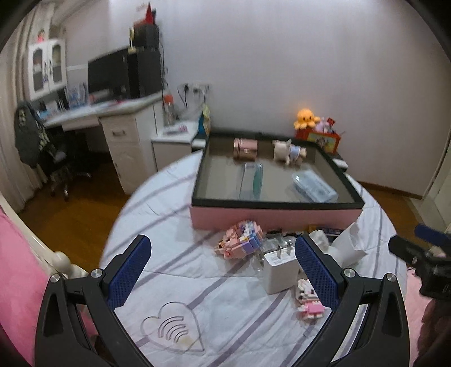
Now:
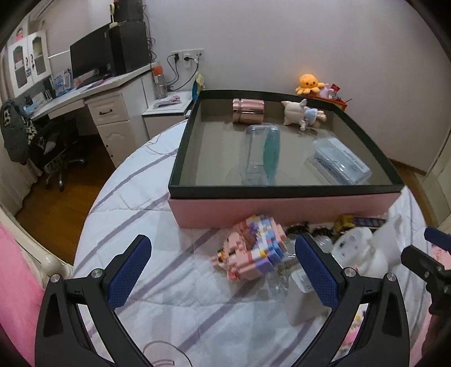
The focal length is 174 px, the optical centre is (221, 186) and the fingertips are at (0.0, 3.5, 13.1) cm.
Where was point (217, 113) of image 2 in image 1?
[222, 149]
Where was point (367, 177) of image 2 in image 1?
[334, 199]
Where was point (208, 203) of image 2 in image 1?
[215, 210]
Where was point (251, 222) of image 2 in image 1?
[241, 224]
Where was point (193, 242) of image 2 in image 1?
[202, 237]
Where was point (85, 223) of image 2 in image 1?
[116, 222]
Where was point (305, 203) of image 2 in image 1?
[281, 214]
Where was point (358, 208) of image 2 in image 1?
[322, 221]
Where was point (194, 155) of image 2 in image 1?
[204, 179]
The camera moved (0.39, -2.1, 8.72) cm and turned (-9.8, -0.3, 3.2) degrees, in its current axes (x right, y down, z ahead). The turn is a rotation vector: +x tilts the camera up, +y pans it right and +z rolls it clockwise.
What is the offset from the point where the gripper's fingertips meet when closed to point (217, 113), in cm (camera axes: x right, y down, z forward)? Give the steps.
Same point in image 1: (222, 149)
Lens distortion: small
With the camera's turn undone = (222, 149) rotated by (9.8, 0.3, -3.2) degrees = (220, 116)
Disparity in x = 220 - 217 = 3 px, too small to triangulate
Estimated depth ~ 30.7 cm
Right of the camera ~ -0.7 cm
Down from the camera ~ -13.6 cm
Offset = (right, down, depth) - fingertips = (-0.7, -13.6, 30.7) - (0.0, 3.5, 13.1) = (-0.7, -17.1, 17.6) cm
Would the fingertips close on that exact spot? no
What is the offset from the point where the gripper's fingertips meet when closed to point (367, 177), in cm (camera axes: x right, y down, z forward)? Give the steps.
Same point in image 1: (334, 199)
Lens distortion: too large to triangulate
Estimated depth ~ 16.8 cm
Right of the camera ~ 19.3 cm
Down from the camera ~ -1.1 cm
Offset = (right, down, depth) - fingertips = (19.3, -1.1, 16.8) - (0.0, 3.5, 13.1) = (19.3, -4.6, 3.7) cm
Would the fingertips close on that exact spot? no
